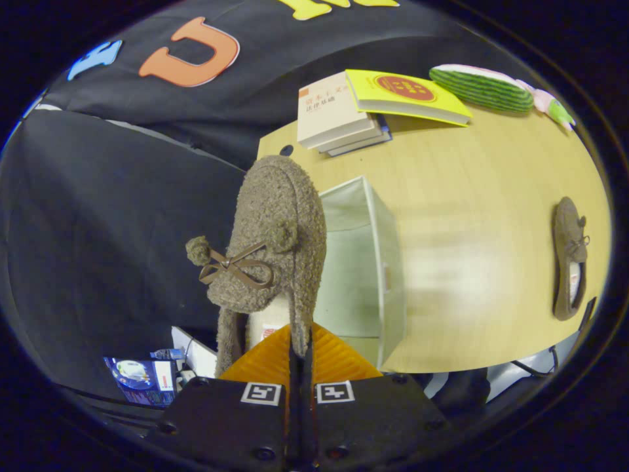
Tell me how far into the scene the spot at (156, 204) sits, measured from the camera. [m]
0.708 metres.
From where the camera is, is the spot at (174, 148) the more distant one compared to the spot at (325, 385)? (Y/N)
Y.
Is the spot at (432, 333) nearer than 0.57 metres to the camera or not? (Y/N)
Y.
